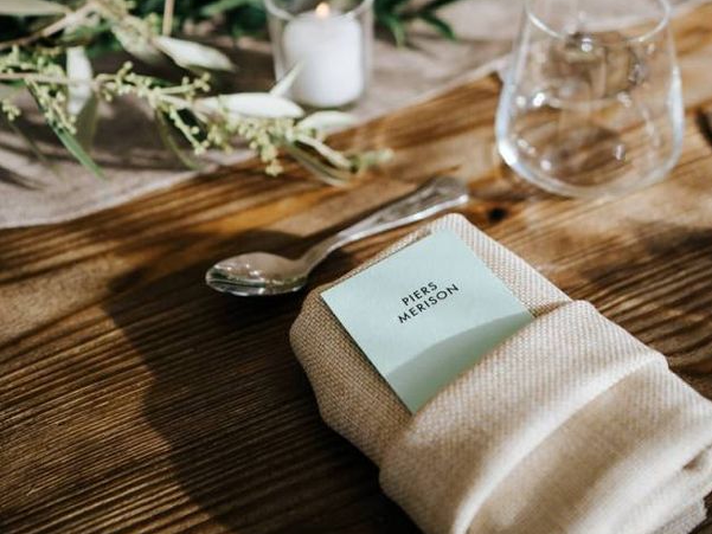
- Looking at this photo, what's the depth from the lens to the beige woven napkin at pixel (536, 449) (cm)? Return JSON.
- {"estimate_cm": 52.3}
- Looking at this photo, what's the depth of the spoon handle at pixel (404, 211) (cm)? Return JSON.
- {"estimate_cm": 66.5}
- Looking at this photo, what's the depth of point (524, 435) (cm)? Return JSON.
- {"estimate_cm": 51.6}
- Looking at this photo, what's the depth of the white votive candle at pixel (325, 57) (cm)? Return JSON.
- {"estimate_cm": 71.2}
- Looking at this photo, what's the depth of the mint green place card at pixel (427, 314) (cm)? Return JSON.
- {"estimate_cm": 56.4}
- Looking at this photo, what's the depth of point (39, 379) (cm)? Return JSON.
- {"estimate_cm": 60.4}
